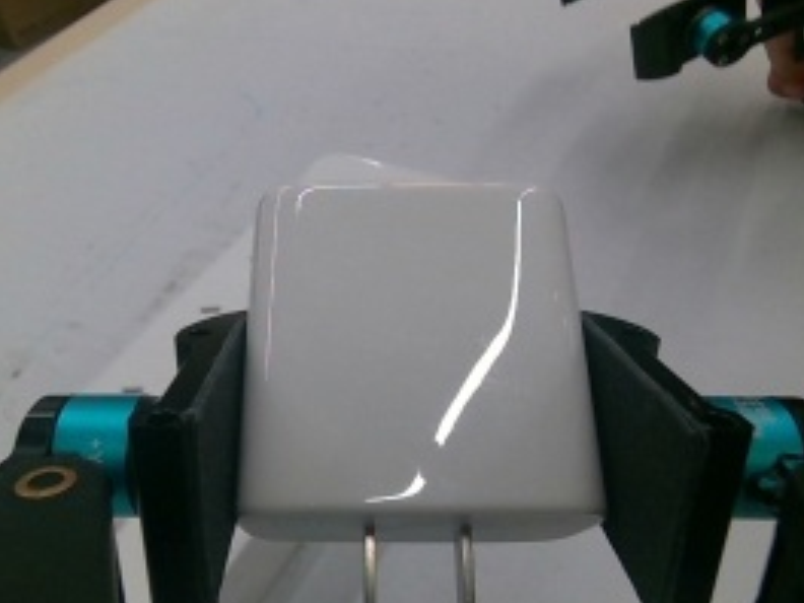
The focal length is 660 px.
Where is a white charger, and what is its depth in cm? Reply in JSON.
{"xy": [418, 440], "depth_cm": 7.8}
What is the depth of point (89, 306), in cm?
30.6
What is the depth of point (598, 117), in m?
0.356
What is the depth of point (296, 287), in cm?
8.6
